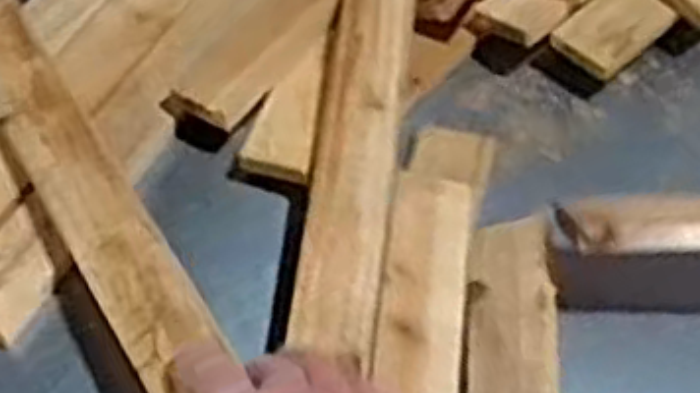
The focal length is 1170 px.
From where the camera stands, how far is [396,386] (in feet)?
2.155

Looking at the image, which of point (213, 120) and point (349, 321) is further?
point (213, 120)

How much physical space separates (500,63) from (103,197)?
316mm

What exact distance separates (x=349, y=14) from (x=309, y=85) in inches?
2.42

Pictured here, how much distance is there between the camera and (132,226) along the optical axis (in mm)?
676

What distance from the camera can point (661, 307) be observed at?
74.8 centimetres

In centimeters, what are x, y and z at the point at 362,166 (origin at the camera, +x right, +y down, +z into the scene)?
(0.8, -1.9, 73.2)

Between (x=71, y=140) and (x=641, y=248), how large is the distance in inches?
13.71

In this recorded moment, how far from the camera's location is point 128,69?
2.646 ft

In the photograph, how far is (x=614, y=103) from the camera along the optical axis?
2.781 ft

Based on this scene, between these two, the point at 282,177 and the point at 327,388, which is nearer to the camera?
the point at 327,388

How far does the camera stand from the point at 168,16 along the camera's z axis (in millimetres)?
835

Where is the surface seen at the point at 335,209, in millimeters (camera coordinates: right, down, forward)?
(-9, 8, 714)

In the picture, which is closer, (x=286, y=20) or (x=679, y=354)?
(x=679, y=354)

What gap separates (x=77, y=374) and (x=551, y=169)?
35.1cm

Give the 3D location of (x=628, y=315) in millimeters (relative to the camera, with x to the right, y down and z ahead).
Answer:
(174, 75, 746)

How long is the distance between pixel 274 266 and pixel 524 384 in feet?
0.583

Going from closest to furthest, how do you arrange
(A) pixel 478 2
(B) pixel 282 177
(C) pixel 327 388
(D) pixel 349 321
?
(C) pixel 327 388 < (D) pixel 349 321 < (B) pixel 282 177 < (A) pixel 478 2

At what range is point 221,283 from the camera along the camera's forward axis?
0.736 m

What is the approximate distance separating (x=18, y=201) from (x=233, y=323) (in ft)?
0.516

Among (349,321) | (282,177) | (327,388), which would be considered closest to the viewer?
(327,388)

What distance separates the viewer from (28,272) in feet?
2.307

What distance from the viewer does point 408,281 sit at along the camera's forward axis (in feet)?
2.278
